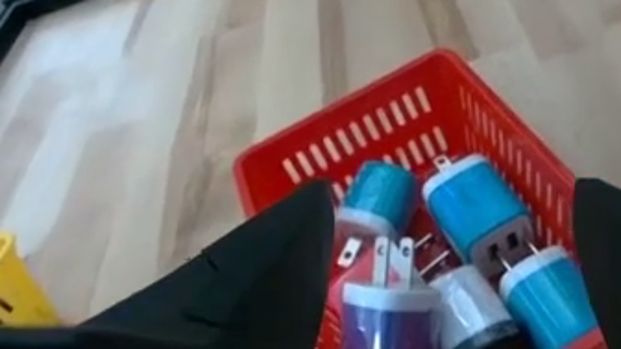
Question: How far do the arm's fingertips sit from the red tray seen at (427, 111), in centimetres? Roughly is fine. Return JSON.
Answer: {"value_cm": 19}

